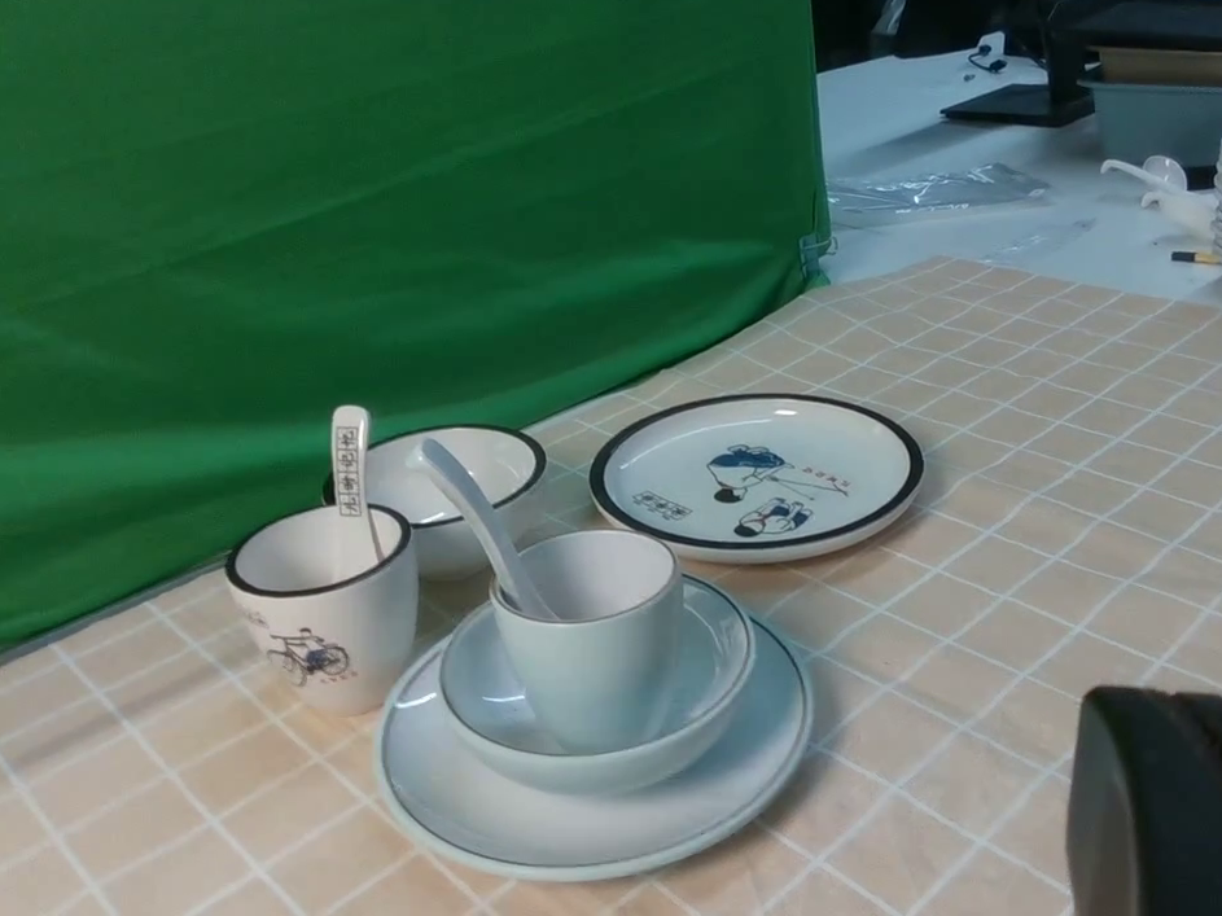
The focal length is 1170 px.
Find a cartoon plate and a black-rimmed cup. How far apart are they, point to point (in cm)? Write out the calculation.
Cartoon plate: at (758, 477), depth ≈ 68.8 cm
Black-rimmed cup: at (333, 616), depth ≈ 47.9 cm
Offset in the image plane ≈ 18.7 cm
Depth offset = 68.8 − 47.9 = 20.9 cm
Straight-line distance = √(offset in the image plane² + depth offset²) = √(18.7² + 20.9²) = 28.0 cm
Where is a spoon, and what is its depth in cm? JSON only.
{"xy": [430, 460], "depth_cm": 42.9}
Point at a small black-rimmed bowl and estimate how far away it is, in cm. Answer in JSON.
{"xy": [499, 454], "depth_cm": 63.7}
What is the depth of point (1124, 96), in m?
1.266
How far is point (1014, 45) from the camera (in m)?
1.840
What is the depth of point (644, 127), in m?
0.802
